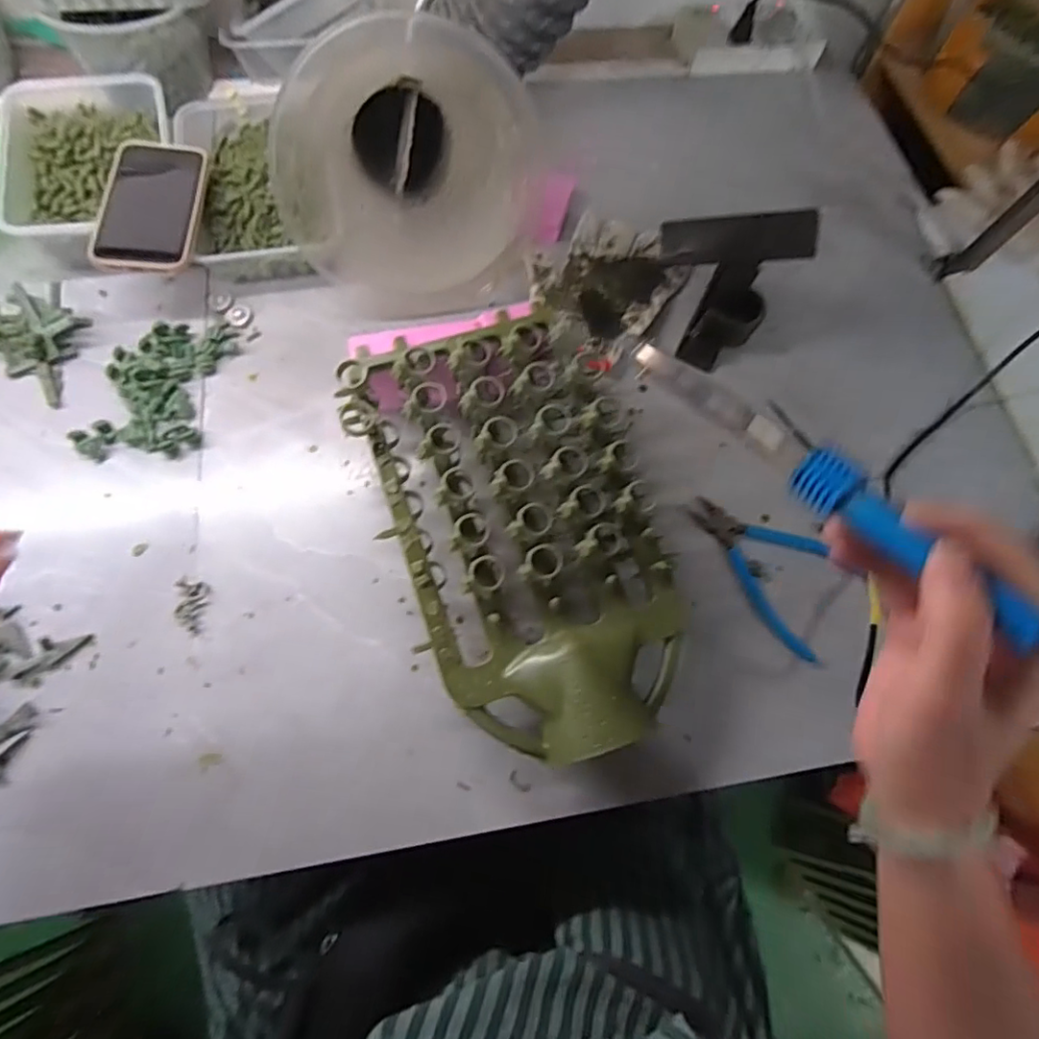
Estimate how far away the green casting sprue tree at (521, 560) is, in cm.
44.8
